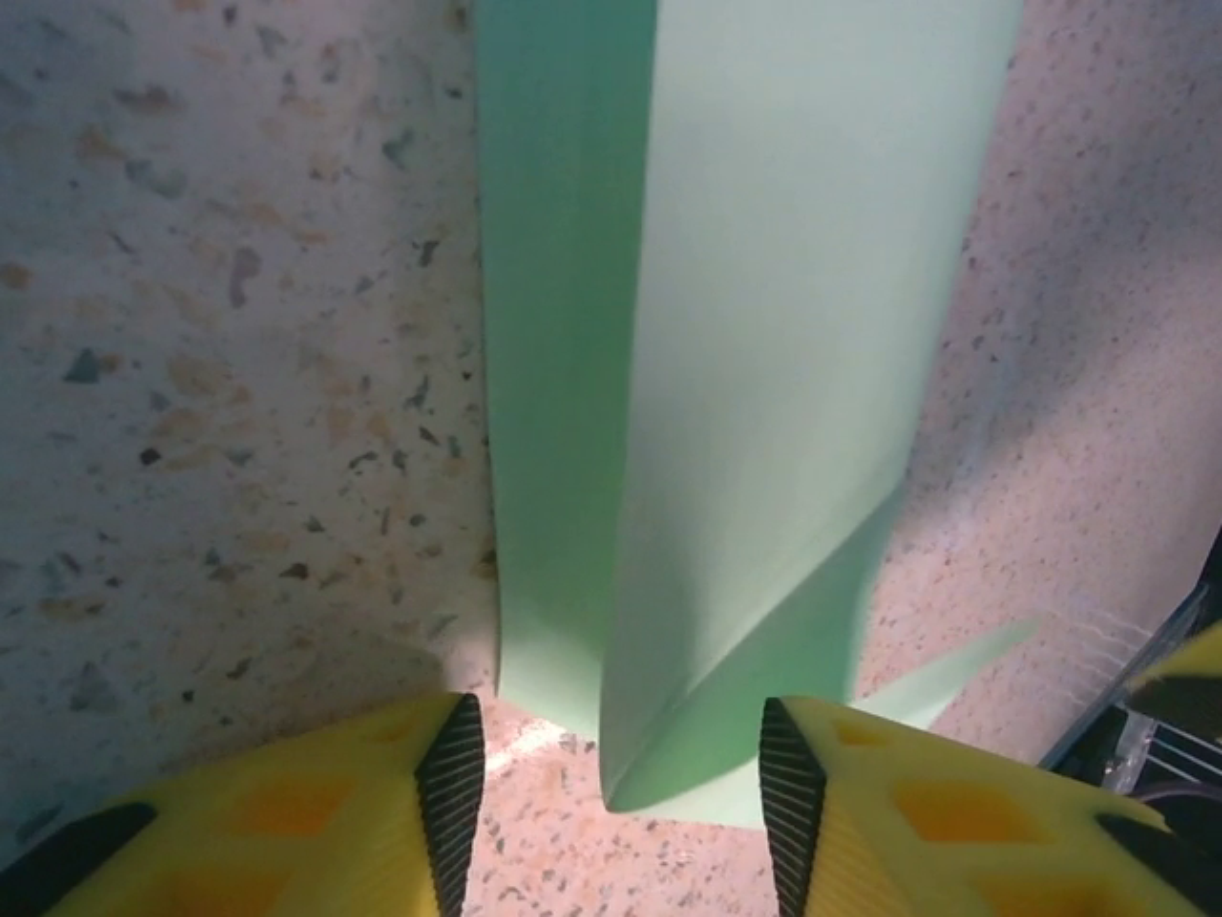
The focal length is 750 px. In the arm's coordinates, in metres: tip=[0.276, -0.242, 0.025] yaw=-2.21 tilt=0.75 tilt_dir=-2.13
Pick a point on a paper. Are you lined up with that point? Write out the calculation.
Paper: at (764, 344)
Where the gripper would land if lowered straight down: (554, 676)
Gap right in the image ≈ 0.039 m
Gap up in the image ≈ 0.040 m
Image right, in the arm's axes = (cos(yaw), sin(yaw)) = (cos(-2.21), sin(-2.21)) = (-0.597, -0.803)
Image up, in the arm's axes = (-sin(yaw), cos(yaw)) = (0.803, -0.597)
Move = gap right × image right + gap up × image up = 0.039 × (-0.597, -0.803) + 0.040 × (0.803, -0.597) = (0.009, -0.055) m
Goal = tip + move = (0.276, -0.242) + (0.009, -0.055) = (0.285, -0.297) m
Distance to move = √(0.009² + (-0.055)²) = 0.056 m
Lined up (within 0.02 m)? 0.056 ≥ 0.02, so no
